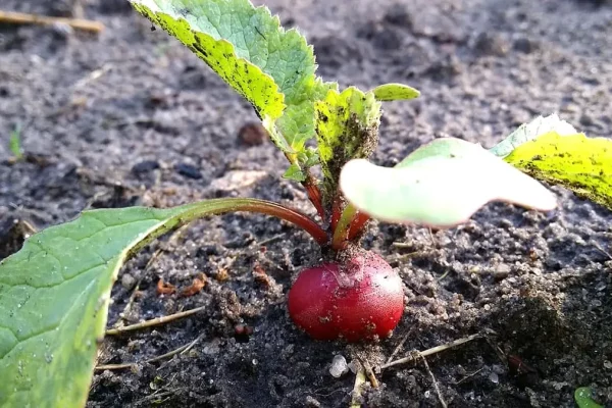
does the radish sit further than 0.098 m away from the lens yes
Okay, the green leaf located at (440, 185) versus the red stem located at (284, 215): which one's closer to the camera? the green leaf
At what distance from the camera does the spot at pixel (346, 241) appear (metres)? approximately 0.218 m
